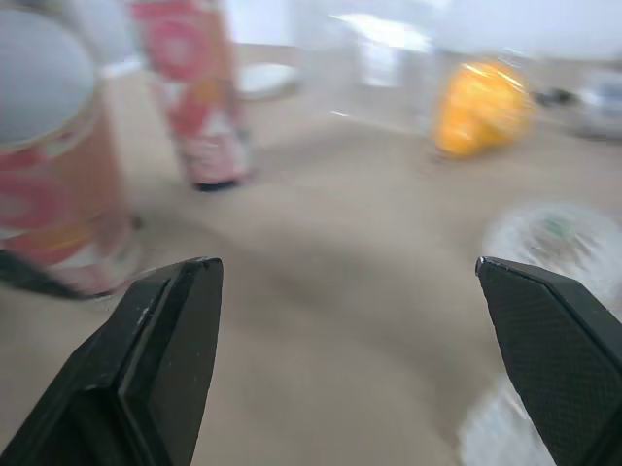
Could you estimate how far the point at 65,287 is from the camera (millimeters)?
251 mm.
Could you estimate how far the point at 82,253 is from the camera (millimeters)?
223 mm.
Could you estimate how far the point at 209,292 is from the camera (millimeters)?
87 mm.
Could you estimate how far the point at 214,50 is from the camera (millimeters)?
269 mm.
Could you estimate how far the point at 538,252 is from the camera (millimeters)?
223 mm.
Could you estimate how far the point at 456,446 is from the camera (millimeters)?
159 mm.
